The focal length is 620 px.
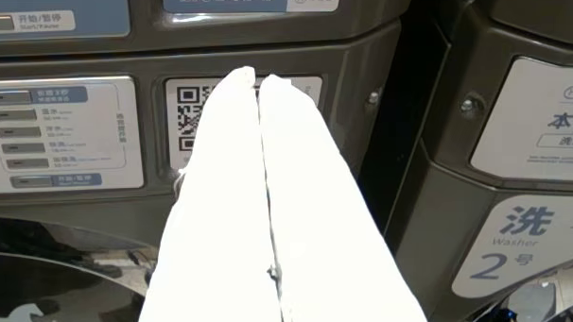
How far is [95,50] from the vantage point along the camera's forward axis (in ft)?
1.134

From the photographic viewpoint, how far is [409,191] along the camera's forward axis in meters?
0.550

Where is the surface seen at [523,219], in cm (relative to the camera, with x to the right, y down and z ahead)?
(18.4, 4.6, 52.6)

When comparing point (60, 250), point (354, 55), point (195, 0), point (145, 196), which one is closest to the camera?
point (195, 0)

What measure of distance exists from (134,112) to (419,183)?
25.3 centimetres

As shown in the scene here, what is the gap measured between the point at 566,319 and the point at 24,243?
1.788 feet

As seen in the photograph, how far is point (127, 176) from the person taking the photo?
430 mm

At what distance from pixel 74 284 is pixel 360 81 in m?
0.324

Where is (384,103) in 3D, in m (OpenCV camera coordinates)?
(0.080, -0.049, 0.541)

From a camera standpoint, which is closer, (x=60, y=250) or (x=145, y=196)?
(x=145, y=196)

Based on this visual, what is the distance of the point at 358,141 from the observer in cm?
47.3

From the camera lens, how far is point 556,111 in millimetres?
439

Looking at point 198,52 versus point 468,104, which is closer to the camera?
point 198,52

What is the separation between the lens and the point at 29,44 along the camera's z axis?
335 mm

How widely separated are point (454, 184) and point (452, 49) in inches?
4.45

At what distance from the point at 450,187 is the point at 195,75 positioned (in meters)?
0.236

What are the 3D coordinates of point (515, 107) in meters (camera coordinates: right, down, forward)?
(0.151, -0.037, 0.441)

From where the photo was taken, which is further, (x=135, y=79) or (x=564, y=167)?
(x=564, y=167)

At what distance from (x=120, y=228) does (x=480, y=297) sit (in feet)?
1.124

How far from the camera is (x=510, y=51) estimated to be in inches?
16.38

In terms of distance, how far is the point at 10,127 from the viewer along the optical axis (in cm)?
37.8

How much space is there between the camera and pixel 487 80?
437 millimetres

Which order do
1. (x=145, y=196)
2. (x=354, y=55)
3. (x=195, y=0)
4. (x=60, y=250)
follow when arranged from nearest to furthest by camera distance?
(x=195, y=0)
(x=354, y=55)
(x=145, y=196)
(x=60, y=250)
